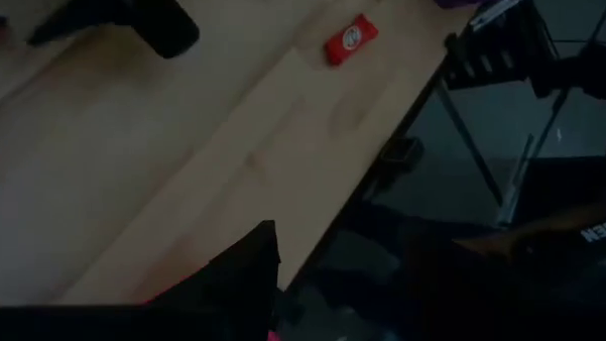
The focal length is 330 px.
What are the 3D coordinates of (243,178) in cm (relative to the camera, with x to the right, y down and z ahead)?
(-6.8, 0.9, 37.5)

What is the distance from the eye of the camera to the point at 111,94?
30.3 cm

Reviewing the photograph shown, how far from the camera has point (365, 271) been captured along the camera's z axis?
484 millimetres

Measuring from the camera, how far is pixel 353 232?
46.6 cm

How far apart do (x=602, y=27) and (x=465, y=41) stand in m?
3.46

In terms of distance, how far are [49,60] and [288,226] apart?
286 mm

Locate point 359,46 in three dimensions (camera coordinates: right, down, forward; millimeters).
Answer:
(76, -166, 440)

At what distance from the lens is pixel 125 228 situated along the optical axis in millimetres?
314

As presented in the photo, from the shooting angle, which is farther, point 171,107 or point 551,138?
point 551,138

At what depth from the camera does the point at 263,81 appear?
38.1 centimetres

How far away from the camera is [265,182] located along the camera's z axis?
390mm

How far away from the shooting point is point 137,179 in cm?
31.8

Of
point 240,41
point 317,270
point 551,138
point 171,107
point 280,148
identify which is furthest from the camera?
point 551,138

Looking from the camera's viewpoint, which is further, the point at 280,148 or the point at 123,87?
the point at 280,148

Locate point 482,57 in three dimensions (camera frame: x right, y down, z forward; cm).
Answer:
(41.0, -25.9, 73.6)

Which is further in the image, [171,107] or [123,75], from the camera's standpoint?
[171,107]

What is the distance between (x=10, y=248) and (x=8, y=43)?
165 mm

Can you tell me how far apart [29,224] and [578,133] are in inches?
154.84

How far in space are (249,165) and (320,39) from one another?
18.6cm

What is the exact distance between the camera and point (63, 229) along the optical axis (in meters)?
0.29

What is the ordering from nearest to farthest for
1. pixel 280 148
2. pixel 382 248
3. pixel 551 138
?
pixel 280 148 < pixel 382 248 < pixel 551 138

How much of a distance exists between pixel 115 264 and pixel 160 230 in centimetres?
5.0

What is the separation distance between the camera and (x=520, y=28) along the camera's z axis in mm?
664
